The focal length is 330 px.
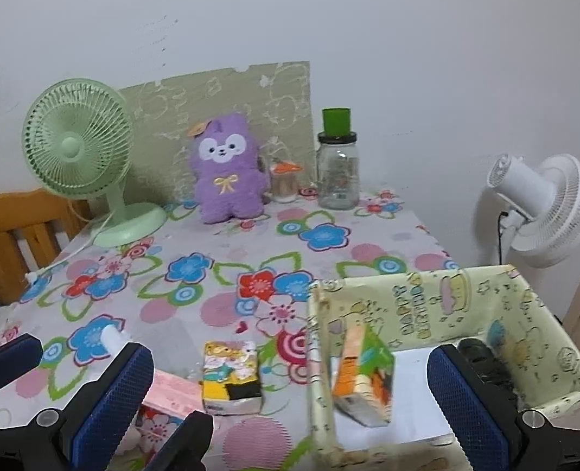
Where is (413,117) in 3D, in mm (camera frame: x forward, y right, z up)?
(697, 281, 273)

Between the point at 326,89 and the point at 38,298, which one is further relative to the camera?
the point at 326,89

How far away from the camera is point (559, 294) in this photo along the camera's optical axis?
0.988m

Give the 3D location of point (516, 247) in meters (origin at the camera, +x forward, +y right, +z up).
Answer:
(0.661, 0.535, -0.022)

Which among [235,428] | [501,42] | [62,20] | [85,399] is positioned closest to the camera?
[85,399]

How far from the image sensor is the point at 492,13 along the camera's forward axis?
57.1 centimetres

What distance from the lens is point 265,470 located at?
215mm

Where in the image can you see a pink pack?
[170,393]

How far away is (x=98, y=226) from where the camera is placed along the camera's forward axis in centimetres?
62.2

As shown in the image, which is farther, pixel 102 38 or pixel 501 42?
pixel 501 42

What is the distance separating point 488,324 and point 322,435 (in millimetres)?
226

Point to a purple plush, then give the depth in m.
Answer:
(230, 171), 0.604 m

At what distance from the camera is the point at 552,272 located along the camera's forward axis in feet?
3.066

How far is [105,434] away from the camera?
6.8 centimetres

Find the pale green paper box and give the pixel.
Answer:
(428, 293)

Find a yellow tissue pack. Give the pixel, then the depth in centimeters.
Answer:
[233, 377], 27.5 centimeters

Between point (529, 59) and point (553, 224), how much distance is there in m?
0.447

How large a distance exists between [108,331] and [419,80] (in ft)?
2.472

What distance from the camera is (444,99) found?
678 millimetres

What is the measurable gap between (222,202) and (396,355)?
0.425 metres

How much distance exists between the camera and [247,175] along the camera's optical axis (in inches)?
24.18
